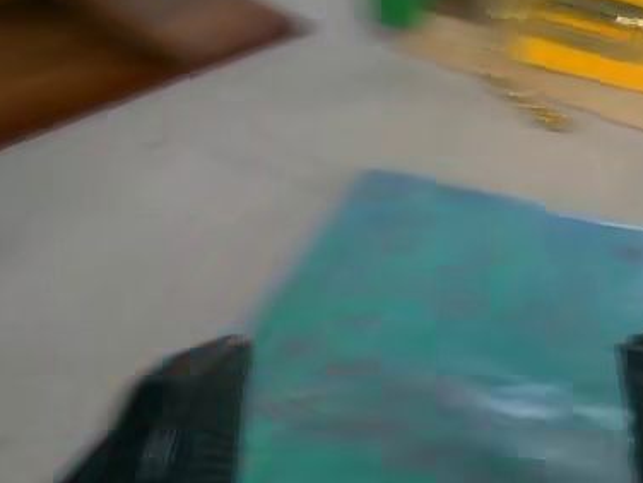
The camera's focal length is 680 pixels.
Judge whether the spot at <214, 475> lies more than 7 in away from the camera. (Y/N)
N.

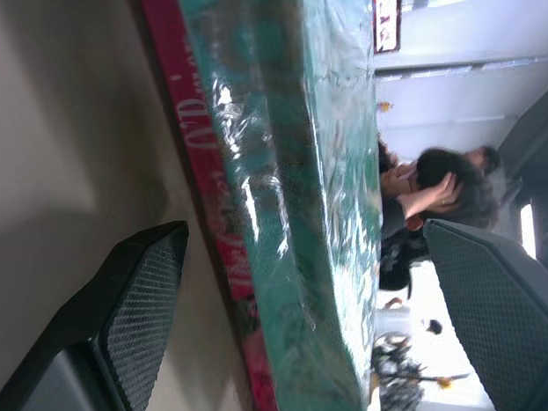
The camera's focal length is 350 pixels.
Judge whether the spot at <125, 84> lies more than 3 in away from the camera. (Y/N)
Y.

